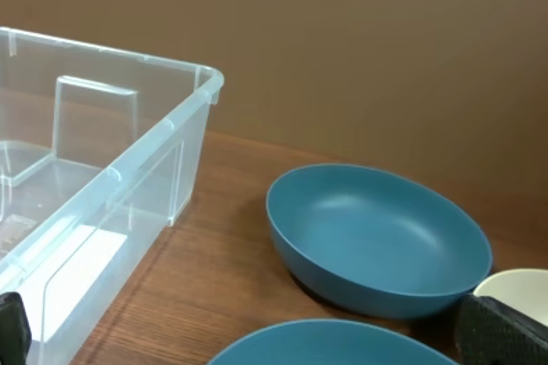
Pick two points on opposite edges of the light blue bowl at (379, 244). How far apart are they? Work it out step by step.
Actual span ≈ 18.9 cm
Edges: (268, 200), (476, 284)
Apparent span = √((476 − 268)² + (284 − 200)²) = 224 px
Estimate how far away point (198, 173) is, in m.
0.534
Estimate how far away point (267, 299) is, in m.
0.365
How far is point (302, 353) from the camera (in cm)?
28.3
